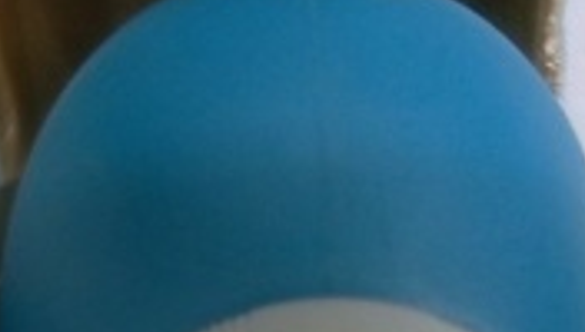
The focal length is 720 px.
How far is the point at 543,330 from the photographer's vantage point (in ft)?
0.280

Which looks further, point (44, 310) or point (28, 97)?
point (28, 97)

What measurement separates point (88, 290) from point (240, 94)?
0.093 ft

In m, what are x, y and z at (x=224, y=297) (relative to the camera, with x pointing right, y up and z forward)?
(-0.007, -0.014, 0.075)

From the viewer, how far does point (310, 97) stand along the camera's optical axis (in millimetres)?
82

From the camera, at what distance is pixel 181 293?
76mm

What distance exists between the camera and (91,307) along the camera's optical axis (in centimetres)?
7.9

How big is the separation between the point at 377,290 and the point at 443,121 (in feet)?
0.070

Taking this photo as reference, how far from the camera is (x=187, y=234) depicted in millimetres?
77

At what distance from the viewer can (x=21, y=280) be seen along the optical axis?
84mm

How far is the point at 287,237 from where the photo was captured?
0.252 feet

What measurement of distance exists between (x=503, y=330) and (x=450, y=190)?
0.016 metres

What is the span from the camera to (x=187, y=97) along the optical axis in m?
0.083

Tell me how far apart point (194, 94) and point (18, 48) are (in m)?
0.067

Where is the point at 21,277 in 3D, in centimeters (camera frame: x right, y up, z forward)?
(-3.3, -1.4, 8.4)

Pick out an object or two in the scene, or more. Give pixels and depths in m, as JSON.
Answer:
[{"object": "blue bottle", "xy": [304, 214], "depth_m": 0.078}]

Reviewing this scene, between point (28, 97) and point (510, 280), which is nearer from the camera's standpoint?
point (510, 280)
